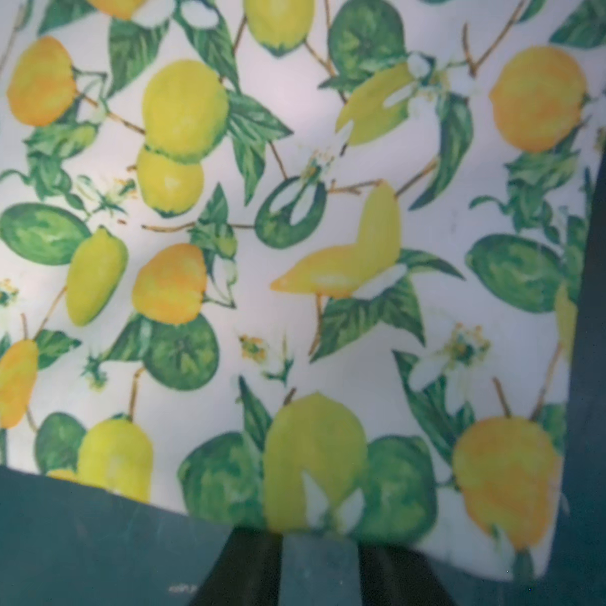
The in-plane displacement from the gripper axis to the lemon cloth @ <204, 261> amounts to 4cm to the left and 5cm up.
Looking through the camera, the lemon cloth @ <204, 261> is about 11cm away.
